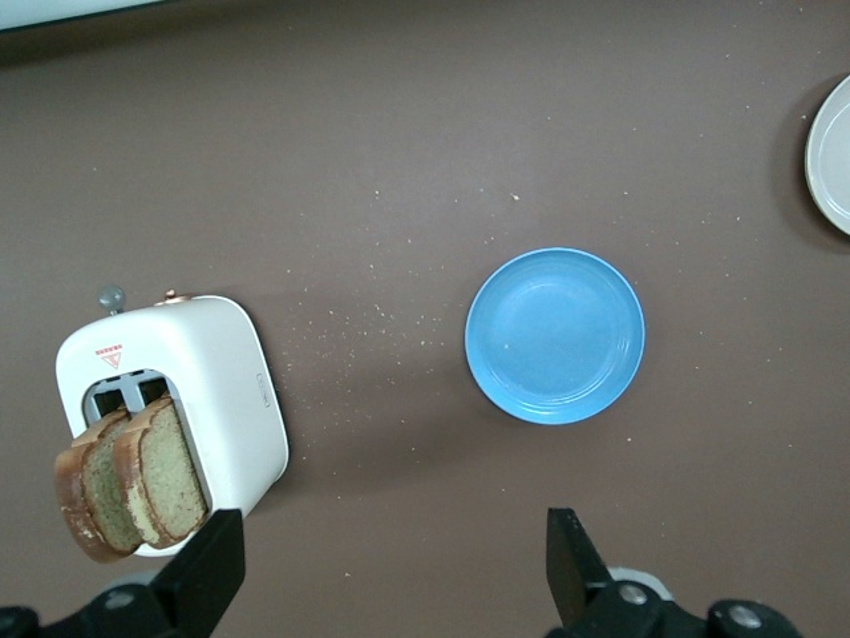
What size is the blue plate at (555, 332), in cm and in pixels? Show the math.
Actual size ≈ 19.8 cm
Edges: (465, 336), (644, 336)
Apparent size = 644 − 465 = 179 px
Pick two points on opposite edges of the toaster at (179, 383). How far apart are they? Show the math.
Actual size ≈ 23.5 cm
Edges: (80, 329), (286, 441)
Apparent size = √((286 − 80)² + (441 − 329)²) = 234 px
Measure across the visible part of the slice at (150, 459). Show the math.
Actual size ≈ 10.4 cm
Edges: (136, 414), (177, 541)
Apparent size = √((177 − 136)² + (541 − 414)²) = 133 px
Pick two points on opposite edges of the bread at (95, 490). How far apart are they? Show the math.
Actual size ≈ 10.3 cm
Edges: (90, 427), (102, 561)
Apparent size = √((102 − 90)² + (561 − 427)²) = 135 px
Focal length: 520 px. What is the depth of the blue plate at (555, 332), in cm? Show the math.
Distance from the camera = focal length × actual size / apparent size = 520 × 19.8 / 179 = 57.5 cm
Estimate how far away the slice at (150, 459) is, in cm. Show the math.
Distance from the camera = focal length × actual size / apparent size = 520 × 10.4 / 133 = 40.7 cm
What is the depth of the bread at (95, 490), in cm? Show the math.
Distance from the camera = focal length × actual size / apparent size = 520 × 10.3 / 135 = 39.7 cm
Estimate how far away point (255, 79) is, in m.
0.561
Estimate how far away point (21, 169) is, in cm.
57.6
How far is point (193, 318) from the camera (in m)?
0.476
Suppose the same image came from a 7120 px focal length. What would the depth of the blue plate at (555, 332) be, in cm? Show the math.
Distance from the camera = focal length × actual size / apparent size = 7120 × 19.8 / 179 = 787.6 cm
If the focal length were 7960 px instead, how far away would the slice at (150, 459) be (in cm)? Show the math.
Distance from the camera = focal length × actual size / apparent size = 7960 × 10.4 / 133 = 622.4 cm
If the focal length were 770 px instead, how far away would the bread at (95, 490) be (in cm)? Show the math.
Distance from the camera = focal length × actual size / apparent size = 770 × 10.3 / 135 = 58.7 cm
